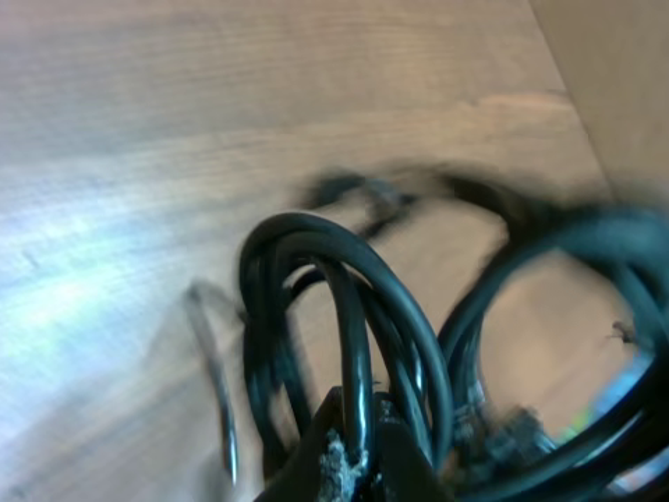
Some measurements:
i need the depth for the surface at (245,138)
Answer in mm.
The range from the camera to the surface at (245,138) is 414 mm.
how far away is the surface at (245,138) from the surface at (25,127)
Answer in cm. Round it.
Between the surface at (25,127) and the surface at (245,138), the distance is 16 cm.
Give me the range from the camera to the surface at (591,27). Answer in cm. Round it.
The distance from the camera to the surface at (591,27) is 68 cm.
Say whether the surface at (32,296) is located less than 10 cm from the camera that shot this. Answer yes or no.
no
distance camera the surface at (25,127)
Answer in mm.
The estimated depth of the surface at (25,127) from the camera is 331 mm.
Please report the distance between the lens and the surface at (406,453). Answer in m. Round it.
In camera coordinates, the surface at (406,453) has a depth of 0.07 m.
